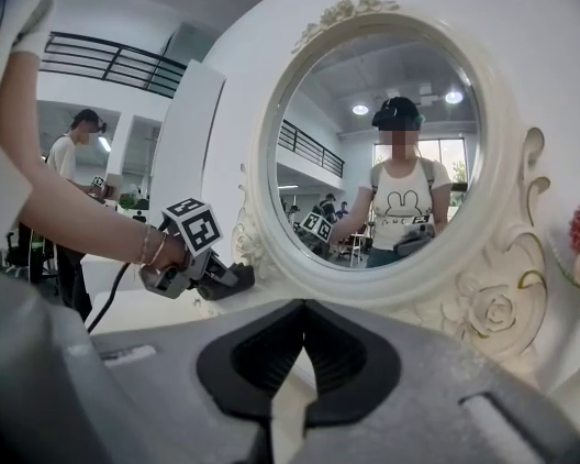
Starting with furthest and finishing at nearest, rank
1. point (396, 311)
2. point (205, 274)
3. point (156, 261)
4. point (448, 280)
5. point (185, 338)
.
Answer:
point (205, 274), point (156, 261), point (396, 311), point (448, 280), point (185, 338)

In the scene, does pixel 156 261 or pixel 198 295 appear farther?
pixel 198 295

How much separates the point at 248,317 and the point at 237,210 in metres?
0.523

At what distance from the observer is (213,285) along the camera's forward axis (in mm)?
316

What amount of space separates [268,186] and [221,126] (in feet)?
1.992

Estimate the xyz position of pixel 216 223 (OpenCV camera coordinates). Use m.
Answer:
(-0.126, -0.013, 0.276)

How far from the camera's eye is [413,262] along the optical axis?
0.584 feet

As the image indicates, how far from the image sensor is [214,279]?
305 millimetres

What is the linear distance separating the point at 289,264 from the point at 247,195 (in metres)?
0.232

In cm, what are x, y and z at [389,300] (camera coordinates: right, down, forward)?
(13.3, 9.7, 19.7)

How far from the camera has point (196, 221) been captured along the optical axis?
0.801ft

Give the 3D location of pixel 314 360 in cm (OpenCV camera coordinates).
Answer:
(1.4, 8.3, 9.4)

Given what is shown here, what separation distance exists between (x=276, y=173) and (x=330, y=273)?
0.290m

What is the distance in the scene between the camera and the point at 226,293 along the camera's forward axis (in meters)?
0.344

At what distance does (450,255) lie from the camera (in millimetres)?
143

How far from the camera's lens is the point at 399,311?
0.196 meters

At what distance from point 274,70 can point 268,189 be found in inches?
17.40

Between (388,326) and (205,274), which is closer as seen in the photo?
(388,326)

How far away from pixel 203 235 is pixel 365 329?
10.20 inches

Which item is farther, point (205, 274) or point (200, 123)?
point (200, 123)

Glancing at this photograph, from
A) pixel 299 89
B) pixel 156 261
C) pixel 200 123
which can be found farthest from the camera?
pixel 200 123

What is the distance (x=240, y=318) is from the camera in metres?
0.081

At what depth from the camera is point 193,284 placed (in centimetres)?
30.2
